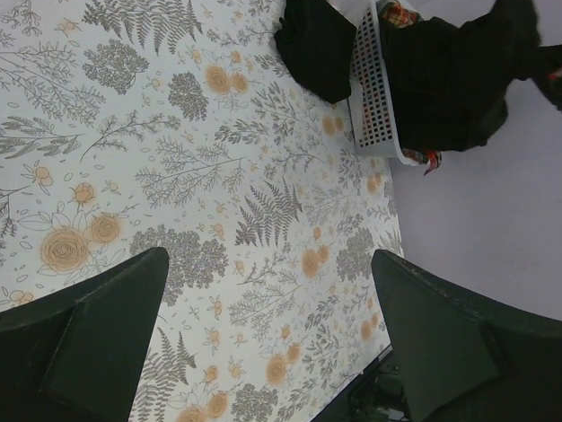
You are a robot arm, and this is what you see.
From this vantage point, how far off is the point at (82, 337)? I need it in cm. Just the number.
8.3
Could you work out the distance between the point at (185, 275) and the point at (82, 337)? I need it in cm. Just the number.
33.0
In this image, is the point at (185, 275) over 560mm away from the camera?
no
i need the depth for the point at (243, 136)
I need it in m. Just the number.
0.499
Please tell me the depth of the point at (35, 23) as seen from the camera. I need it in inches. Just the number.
12.4
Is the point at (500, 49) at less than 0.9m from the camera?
yes
